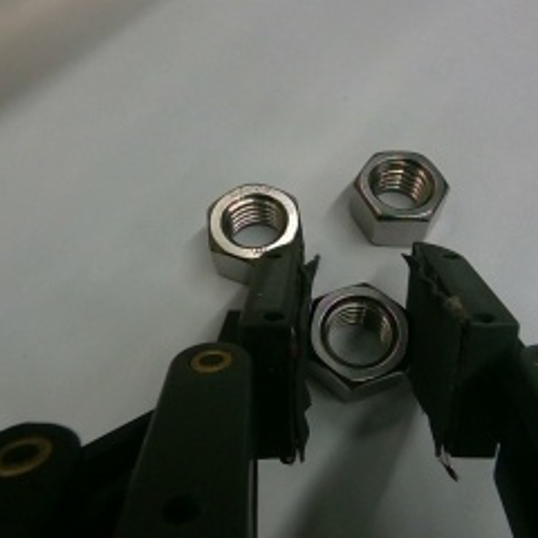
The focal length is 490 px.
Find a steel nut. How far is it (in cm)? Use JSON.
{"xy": [353, 308], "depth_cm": 9.6}
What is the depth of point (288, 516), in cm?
9.0
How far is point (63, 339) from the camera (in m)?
0.105
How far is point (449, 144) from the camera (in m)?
0.134
